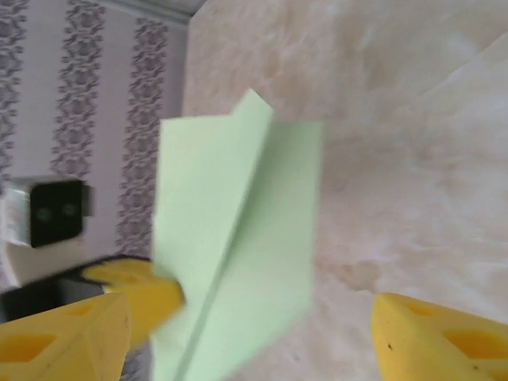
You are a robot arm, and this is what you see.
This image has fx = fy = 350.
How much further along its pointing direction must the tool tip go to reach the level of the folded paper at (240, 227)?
Approx. 76 mm
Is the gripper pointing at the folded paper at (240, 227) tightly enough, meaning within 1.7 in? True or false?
True
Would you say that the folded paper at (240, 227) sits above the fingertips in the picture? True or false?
True
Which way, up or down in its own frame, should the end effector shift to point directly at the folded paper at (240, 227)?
Down
